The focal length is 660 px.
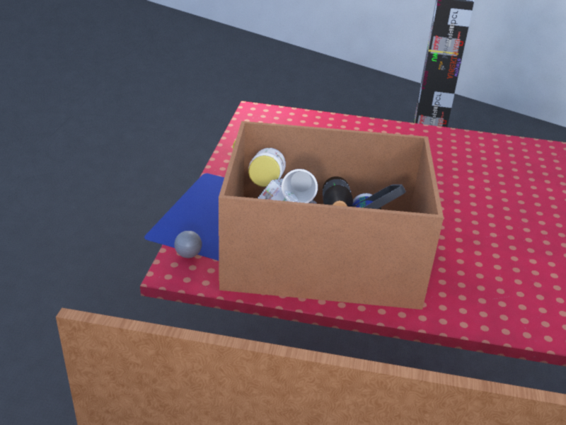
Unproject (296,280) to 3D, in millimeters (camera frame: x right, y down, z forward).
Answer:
(25, 130, 1282)

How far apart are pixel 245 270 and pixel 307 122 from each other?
29.57 inches

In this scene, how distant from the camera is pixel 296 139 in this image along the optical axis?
1437 millimetres

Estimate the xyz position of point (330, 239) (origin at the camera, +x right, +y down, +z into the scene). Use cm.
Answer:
(8.6, 5.0, 121.9)

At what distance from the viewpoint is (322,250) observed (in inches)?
48.62

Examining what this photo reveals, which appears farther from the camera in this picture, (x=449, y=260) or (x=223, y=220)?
(x=449, y=260)

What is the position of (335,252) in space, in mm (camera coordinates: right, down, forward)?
(97, 74, 1235)

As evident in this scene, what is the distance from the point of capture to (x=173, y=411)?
3.473ft

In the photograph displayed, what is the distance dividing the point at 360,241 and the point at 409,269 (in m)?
0.113

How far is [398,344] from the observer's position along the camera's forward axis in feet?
6.727

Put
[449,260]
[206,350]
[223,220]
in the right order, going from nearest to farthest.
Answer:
1. [206,350]
2. [223,220]
3. [449,260]

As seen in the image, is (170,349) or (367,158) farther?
(367,158)

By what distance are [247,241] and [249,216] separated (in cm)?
5.9

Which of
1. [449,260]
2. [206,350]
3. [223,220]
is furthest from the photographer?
[449,260]

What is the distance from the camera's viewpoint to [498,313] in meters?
1.300

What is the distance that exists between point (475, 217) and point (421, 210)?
0.872 feet

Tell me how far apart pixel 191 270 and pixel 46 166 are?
5.488ft

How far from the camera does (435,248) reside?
3.972 ft

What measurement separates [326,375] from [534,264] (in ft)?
2.272

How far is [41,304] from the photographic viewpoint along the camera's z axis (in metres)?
2.118

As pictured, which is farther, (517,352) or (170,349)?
(517,352)

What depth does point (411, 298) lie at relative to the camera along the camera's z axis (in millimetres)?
1283

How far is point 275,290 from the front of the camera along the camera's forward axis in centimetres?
130.1
